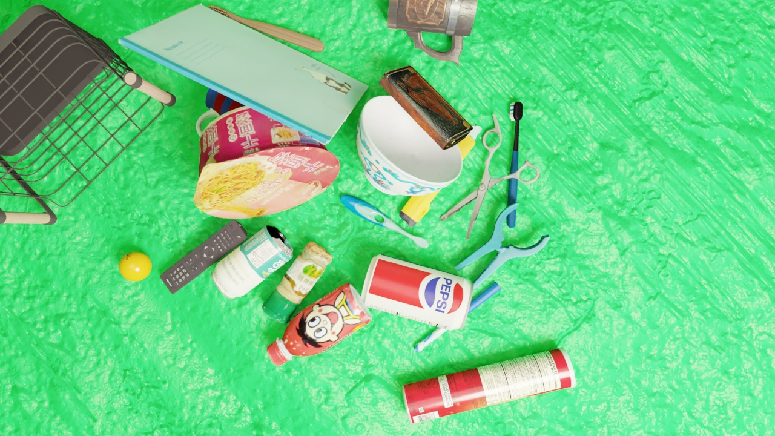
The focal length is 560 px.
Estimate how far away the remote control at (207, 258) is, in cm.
74.1
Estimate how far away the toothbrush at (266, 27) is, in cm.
75.4
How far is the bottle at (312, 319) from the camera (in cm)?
72.4
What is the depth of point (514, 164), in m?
0.73
